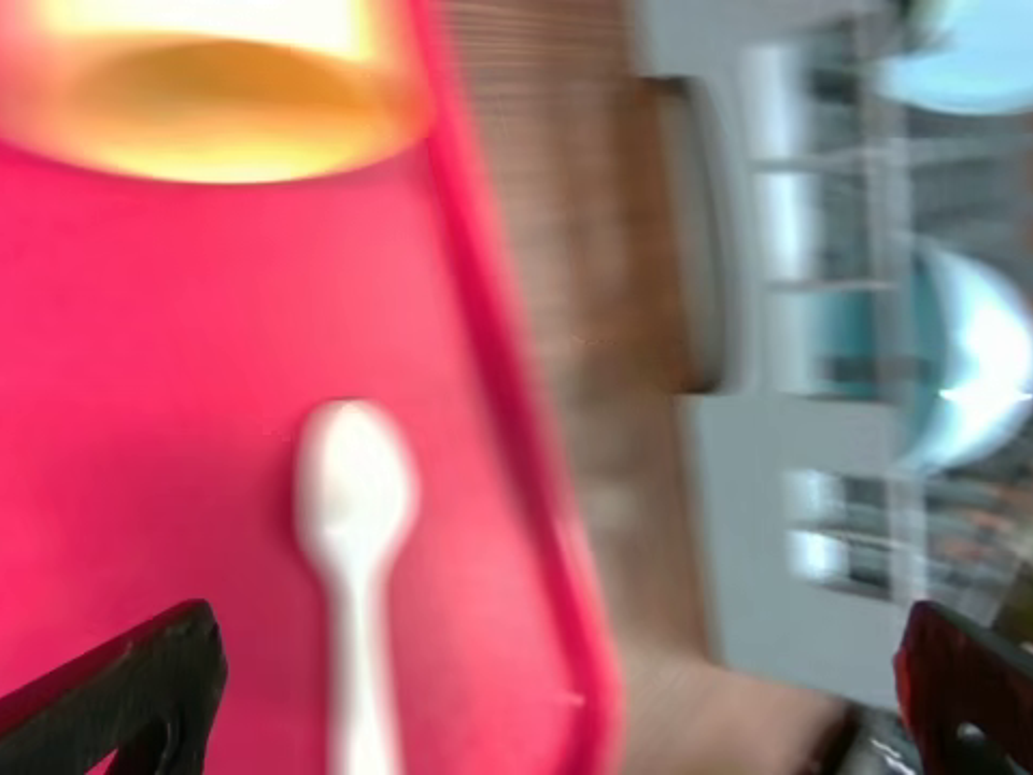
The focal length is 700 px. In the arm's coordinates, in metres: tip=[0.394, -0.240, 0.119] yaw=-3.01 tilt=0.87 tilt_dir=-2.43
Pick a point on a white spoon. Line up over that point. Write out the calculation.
White spoon: at (358, 487)
Going straight down, the gripper lands at: (222, 504)
Gap right in the image ≈ 0.035 m
Gap up in the image ≈ 0.001 m
Image right, in the arm's axes = (cos(yaw), sin(yaw)) = (cos(-3.01), sin(-3.01)) = (-0.991, -0.131)
Image up, in the arm's axes = (-sin(yaw), cos(yaw)) = (0.131, -0.991)
Move = gap right · image right + gap up · image up = 0.035 · (-0.991, -0.131) + 0.001 · (0.131, -0.991) = (-0.035, -0.006) m
Target = tip + move = (0.394, -0.240) + (-0.035, -0.006) = (0.359, -0.246) m
Distance to move = √((-0.035)² + (-0.006)²) = 0.036 m
Lined up before the move (within 0.02 m)? 0.036 ≥ 0.02, so no
